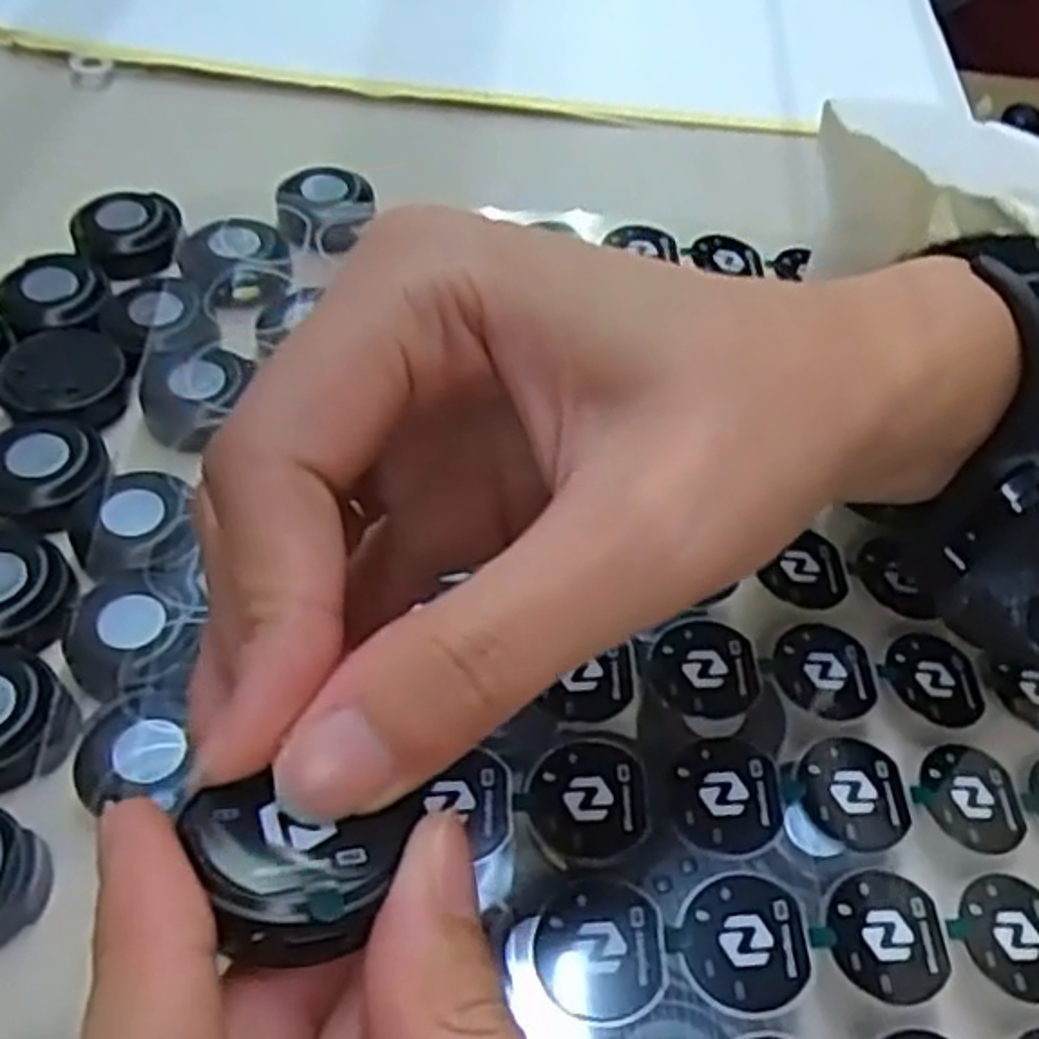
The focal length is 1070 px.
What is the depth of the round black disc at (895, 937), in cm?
20.4
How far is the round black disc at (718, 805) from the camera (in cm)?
21.7
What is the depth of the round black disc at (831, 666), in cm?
23.9
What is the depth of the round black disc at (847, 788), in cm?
22.0
